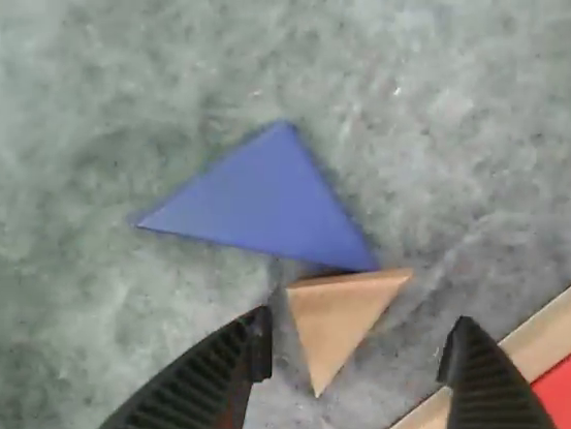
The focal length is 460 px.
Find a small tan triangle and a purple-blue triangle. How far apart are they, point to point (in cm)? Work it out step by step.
Small tan triangle: pixel (335, 312), depth ≈ 12.4 cm
Purple-blue triangle: pixel (261, 202), depth ≈ 11.8 cm
Gap in the image plane ≈ 3.4 cm
Depth gap = 12.4 − 11.8 = 0.6 cm
Distance = √(gap in the image plane² + depth gap²) = √(3.4² + 0.6²) = 3.5 cm
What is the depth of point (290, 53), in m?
0.117
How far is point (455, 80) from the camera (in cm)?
11.9
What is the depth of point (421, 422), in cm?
13.4
